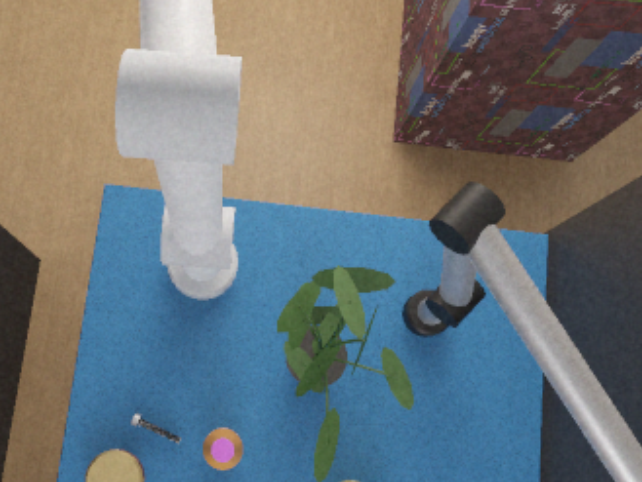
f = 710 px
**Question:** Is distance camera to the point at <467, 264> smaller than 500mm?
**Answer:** No

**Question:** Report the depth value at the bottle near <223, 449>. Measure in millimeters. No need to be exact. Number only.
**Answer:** 902

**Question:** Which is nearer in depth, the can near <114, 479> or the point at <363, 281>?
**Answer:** point at <363, 281>

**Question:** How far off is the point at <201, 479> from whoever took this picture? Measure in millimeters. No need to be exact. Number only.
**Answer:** 1028

